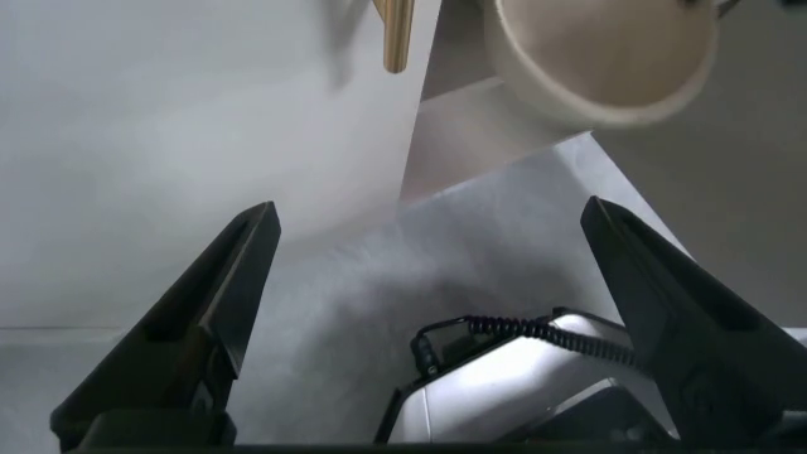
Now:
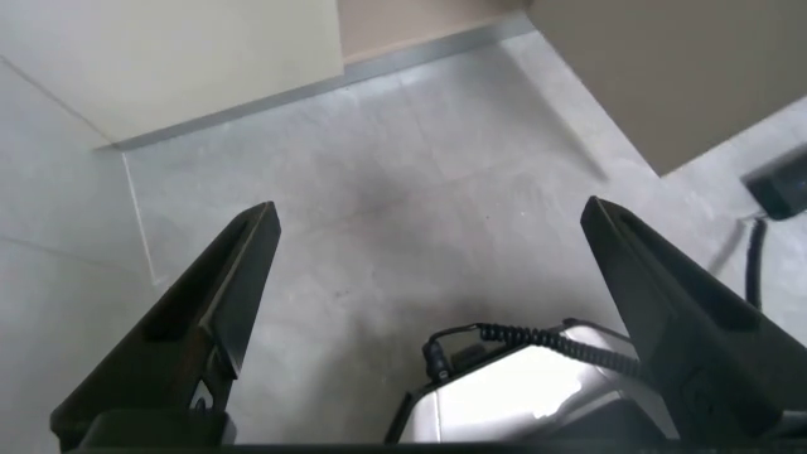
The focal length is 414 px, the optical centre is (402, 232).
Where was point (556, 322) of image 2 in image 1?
[546, 311]
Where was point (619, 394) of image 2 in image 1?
[611, 381]
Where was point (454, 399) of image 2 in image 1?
[444, 392]
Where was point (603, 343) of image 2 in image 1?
[595, 332]
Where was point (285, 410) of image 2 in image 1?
[279, 407]
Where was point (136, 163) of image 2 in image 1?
hidden
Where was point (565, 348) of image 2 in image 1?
[555, 338]
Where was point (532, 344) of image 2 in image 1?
[522, 336]
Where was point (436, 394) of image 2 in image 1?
[425, 390]
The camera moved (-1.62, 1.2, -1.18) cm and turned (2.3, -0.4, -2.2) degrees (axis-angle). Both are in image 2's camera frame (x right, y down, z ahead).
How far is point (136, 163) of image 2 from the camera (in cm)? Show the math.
Match in image 1: hidden, so can't triangulate
Depth by eye ≈ 68.6 cm
